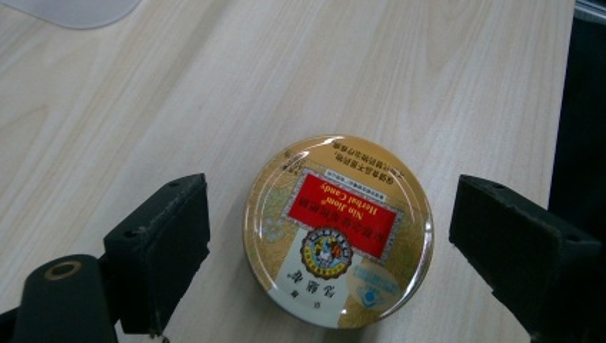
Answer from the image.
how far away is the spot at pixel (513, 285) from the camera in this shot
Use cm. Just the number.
7.3
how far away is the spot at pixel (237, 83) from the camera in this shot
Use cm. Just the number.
15.5
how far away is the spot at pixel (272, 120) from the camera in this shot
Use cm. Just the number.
15.0
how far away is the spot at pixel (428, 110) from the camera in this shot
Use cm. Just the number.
15.7
